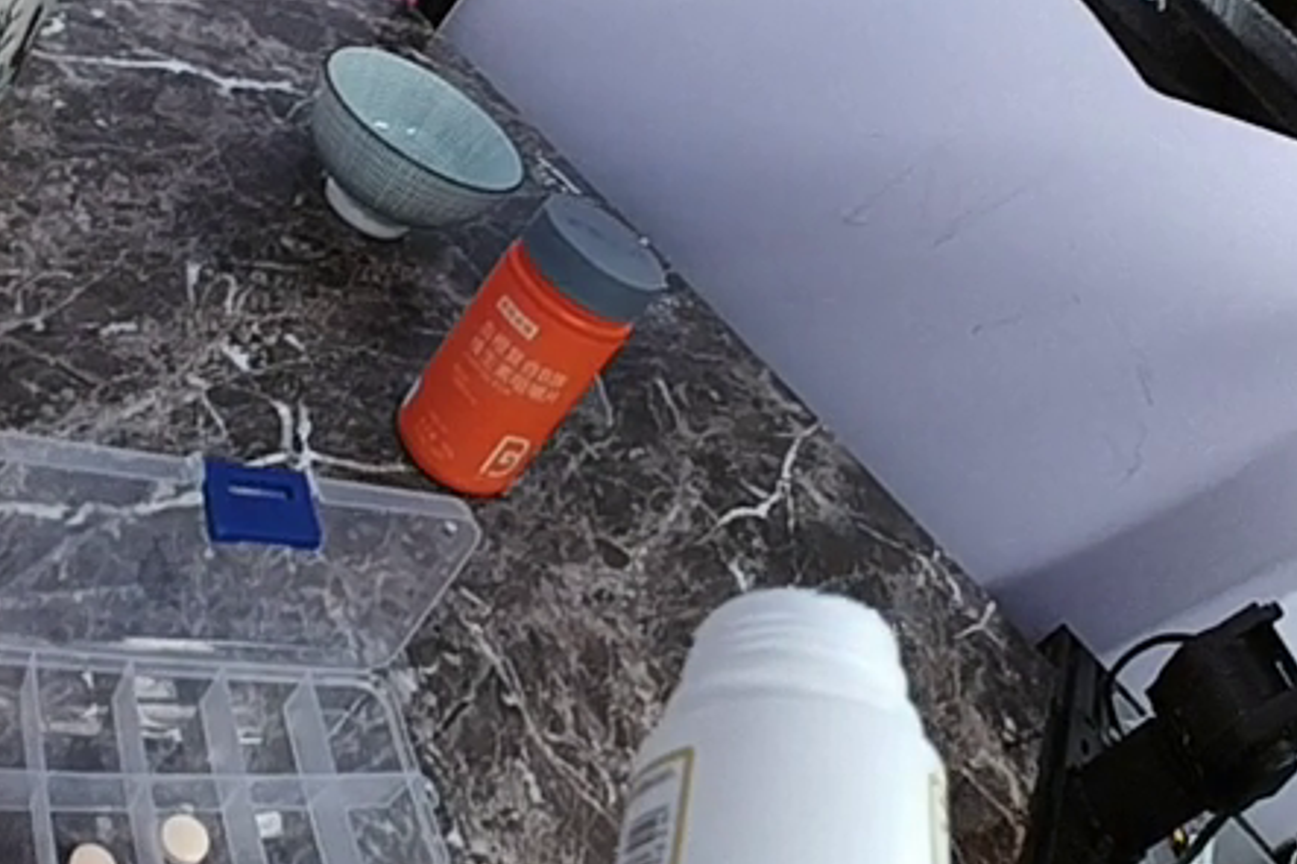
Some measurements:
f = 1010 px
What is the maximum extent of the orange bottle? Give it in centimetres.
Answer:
11.5
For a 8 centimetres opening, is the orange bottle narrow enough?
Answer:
yes
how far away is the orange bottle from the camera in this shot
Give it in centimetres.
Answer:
32.7
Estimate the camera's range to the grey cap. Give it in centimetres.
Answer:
31.8
